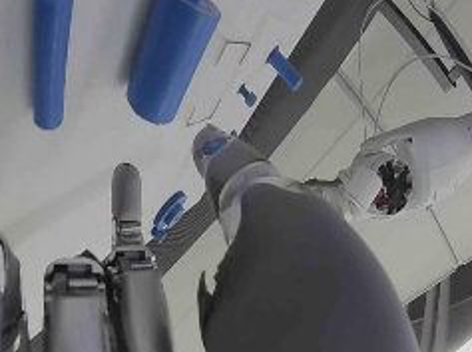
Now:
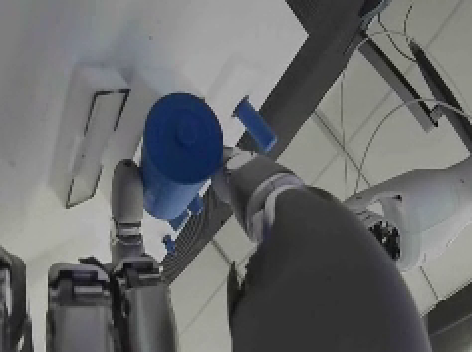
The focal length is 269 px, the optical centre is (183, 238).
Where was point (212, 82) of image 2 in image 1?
[253, 30]
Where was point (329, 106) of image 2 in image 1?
[350, 64]
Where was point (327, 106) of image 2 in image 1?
[348, 64]
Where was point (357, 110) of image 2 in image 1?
[379, 69]
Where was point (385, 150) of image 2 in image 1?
[406, 109]
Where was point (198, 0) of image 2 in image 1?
out of view
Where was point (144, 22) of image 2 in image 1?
out of view
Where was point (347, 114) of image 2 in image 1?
[369, 73]
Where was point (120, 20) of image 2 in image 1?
out of view
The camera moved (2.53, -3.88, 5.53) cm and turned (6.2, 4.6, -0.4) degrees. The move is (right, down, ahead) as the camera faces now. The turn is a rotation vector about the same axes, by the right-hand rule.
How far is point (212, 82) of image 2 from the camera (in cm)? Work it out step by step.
In image 1: (253, 30)
Lens distortion: too large to triangulate
Depth by eye ≈ 16.9 cm
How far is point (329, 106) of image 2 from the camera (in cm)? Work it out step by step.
In image 1: (350, 64)
Lens distortion: too large to triangulate
Depth by eye ≈ 119.8 cm
